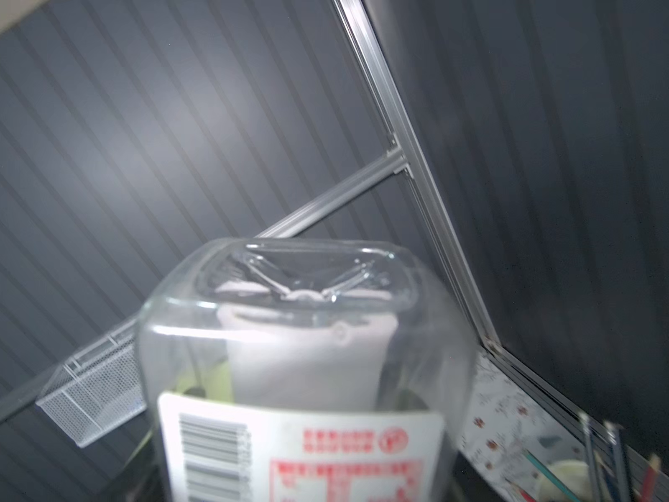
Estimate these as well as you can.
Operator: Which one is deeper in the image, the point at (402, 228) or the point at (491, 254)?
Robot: point at (402, 228)
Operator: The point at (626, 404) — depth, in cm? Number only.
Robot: 43.9
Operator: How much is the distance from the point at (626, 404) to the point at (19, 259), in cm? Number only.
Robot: 99.1
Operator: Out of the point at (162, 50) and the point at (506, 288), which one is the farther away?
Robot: point at (506, 288)
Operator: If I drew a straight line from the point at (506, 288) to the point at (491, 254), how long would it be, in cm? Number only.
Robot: 7.2
